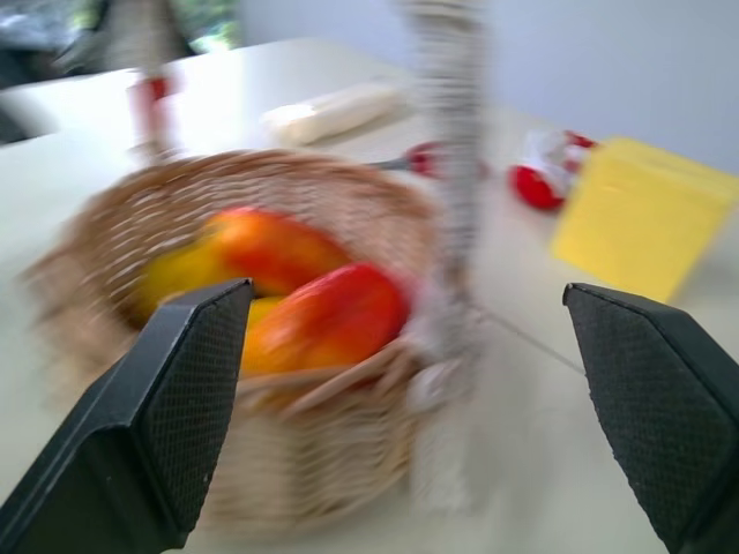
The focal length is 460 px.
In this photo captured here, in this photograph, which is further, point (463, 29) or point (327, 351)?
point (327, 351)

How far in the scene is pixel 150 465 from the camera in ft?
0.196

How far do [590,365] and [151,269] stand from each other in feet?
0.788

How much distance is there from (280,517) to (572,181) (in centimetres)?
39.9

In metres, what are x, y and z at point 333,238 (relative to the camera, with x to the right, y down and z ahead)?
(-0.020, -0.025, 0.296)

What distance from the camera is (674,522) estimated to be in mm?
66

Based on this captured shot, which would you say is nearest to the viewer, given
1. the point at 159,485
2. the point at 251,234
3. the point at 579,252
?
the point at 159,485

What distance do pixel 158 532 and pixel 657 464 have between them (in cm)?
7.5

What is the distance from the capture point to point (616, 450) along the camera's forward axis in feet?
0.265

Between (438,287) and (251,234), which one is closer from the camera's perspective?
(438,287)

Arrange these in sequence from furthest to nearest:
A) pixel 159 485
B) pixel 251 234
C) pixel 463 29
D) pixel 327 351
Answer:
pixel 251 234, pixel 327 351, pixel 463 29, pixel 159 485

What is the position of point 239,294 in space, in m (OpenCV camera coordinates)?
(-0.026, 0.004, 0.095)

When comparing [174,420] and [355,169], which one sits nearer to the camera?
[174,420]

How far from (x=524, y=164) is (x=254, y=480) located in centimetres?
41.1

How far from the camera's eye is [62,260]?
0.672 feet

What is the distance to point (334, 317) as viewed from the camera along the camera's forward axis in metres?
0.192

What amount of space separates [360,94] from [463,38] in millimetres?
485

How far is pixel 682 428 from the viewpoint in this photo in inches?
2.54

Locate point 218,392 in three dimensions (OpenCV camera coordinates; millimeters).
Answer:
(-25, 20, 79)

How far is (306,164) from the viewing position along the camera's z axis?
0.971 ft

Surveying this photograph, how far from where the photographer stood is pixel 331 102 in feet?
1.785

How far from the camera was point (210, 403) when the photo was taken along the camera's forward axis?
0.075 metres

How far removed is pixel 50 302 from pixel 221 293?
0.459 ft
